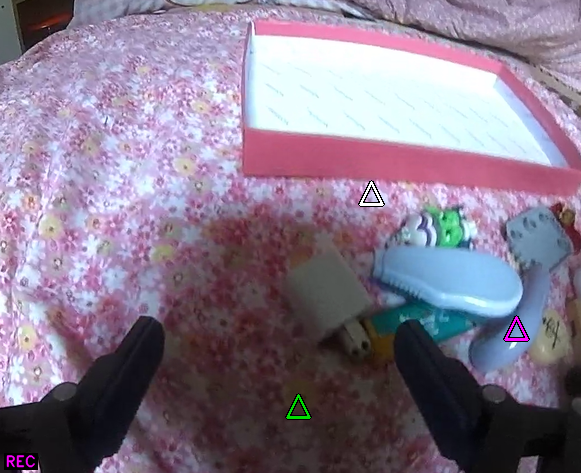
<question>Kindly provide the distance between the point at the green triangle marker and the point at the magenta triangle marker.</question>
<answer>Roughly 0.104 m.</answer>
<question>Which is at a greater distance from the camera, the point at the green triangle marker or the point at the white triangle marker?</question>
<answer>Looks like the point at the white triangle marker.</answer>
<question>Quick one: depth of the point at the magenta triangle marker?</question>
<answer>0.129 m, roughly.</answer>
